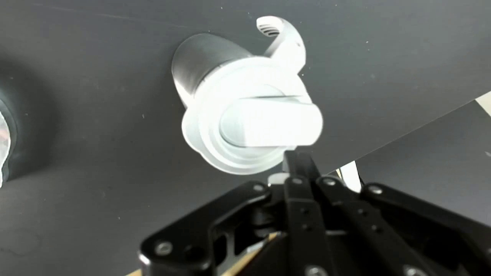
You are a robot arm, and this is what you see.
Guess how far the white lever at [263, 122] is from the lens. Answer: It's about 0.187 metres away.
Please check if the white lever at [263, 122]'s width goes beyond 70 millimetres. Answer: No.
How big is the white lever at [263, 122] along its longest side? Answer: Somewhere around 0.069 metres.
